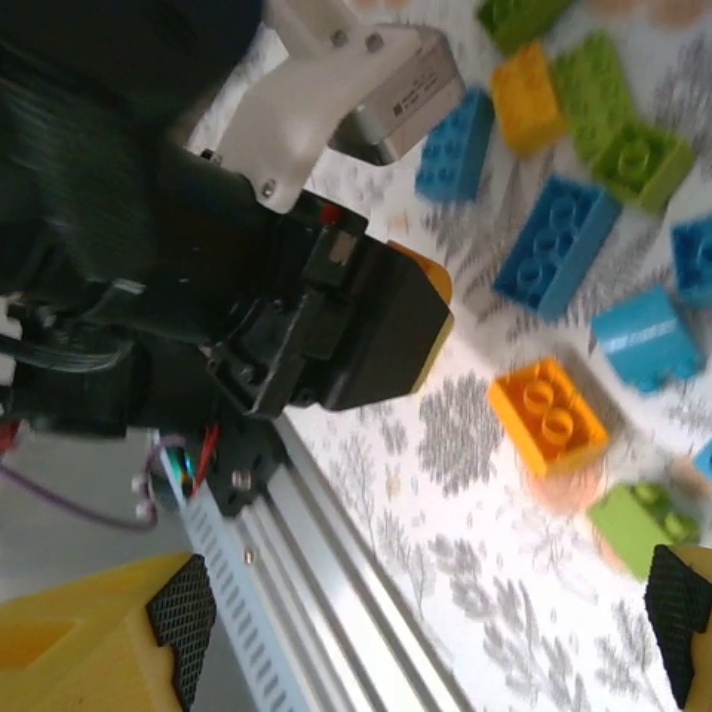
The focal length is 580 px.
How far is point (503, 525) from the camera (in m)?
0.28
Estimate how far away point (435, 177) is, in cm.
32.4
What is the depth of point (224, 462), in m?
0.41
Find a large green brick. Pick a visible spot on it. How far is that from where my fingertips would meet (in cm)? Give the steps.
Where the fingertips would meet: pixel (430, 576), depth: about 9.3 cm
Large green brick: pixel (588, 73), depth: about 29.0 cm
Ahead = object depth - fingertip depth = 29.0 - 9.3 = 19.7 cm
Right of the fingertips: about 8.2 cm
Down from the fingertips: about -17.8 cm
Straight-line distance = sqrt(ahead^2 + right^2 + down^2) = sqrt(19.7^2 + 8.2^2 + (-17.8)^2) = 27.8 cm
